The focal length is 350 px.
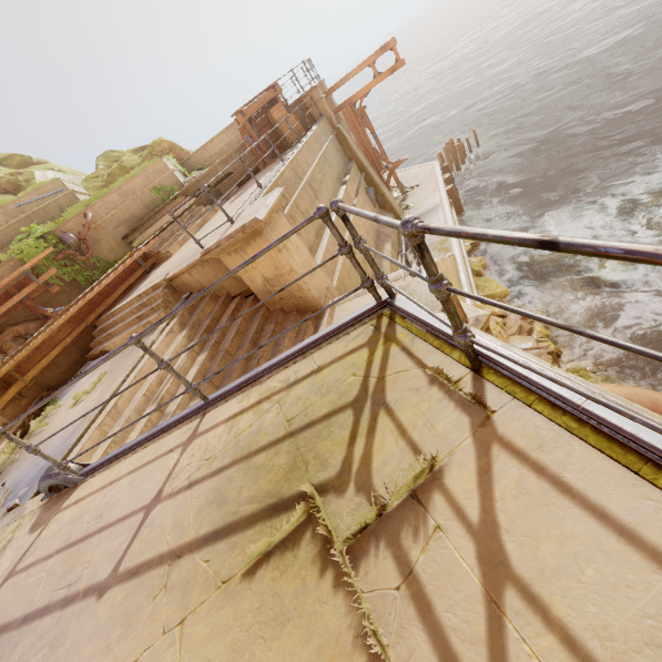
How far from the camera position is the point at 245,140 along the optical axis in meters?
14.2

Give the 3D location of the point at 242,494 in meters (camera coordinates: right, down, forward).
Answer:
(-0.62, 1.14, 2.46)

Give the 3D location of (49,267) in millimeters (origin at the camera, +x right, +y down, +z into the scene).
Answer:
(-8892, -1995, 11067)

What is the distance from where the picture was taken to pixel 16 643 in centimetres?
265

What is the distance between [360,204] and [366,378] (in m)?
13.2

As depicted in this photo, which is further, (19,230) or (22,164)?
(22,164)

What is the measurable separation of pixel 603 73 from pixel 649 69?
3.47m

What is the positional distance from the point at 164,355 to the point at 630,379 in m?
10.3

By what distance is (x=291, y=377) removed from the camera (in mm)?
3177

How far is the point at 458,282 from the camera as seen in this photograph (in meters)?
11.0

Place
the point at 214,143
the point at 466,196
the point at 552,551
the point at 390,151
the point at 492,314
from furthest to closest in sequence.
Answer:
the point at 390,151
the point at 466,196
the point at 214,143
the point at 492,314
the point at 552,551

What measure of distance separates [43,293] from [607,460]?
46.0 ft

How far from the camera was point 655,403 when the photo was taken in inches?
105

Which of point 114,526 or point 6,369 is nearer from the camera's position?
point 114,526

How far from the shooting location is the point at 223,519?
2.38 metres

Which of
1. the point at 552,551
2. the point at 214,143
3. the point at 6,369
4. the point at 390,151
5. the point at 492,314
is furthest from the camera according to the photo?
the point at 390,151

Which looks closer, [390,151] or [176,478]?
[176,478]

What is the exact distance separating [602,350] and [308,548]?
10.1 meters

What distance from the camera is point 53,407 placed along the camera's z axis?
7.46 m

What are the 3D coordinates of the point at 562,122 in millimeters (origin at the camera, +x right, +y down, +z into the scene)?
(13721, -12343, 21354)

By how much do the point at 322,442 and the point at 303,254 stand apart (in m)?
5.77

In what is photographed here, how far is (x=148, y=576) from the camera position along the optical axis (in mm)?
2391

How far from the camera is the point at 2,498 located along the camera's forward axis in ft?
17.0
